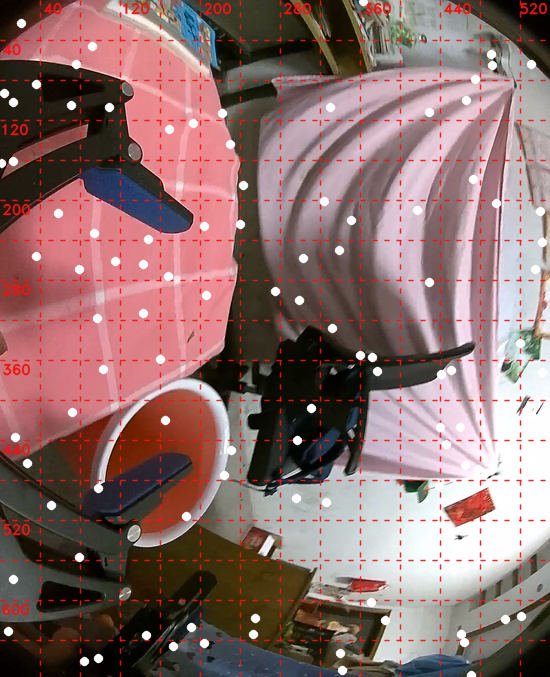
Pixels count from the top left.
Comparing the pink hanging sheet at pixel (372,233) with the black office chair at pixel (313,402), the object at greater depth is the pink hanging sheet.
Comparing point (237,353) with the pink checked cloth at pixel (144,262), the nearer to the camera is the pink checked cloth at pixel (144,262).
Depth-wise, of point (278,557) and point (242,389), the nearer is point (242,389).
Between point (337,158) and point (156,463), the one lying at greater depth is point (337,158).
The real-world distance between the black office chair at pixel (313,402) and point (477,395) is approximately 83.4 centimetres.
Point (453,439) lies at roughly 89.4 centimetres from the camera.
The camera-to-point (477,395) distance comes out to 80.5 centimetres.
